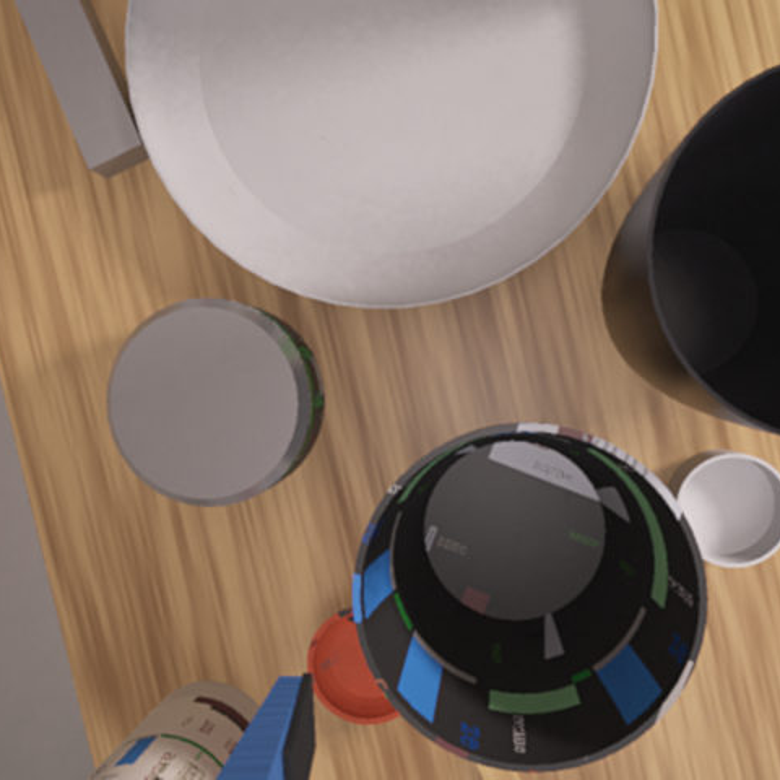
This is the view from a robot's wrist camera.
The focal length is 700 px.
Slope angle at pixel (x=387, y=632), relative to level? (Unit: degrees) 84
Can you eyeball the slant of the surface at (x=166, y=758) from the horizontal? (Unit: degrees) 90
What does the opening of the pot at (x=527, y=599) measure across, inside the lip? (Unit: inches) 4.1
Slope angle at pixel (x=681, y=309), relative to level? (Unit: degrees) 0
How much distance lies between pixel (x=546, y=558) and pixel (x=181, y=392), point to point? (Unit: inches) 6.6
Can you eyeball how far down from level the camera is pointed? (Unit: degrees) 82
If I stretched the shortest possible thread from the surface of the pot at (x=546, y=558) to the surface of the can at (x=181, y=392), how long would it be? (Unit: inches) 1.9
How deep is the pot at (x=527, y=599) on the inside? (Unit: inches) 3.6
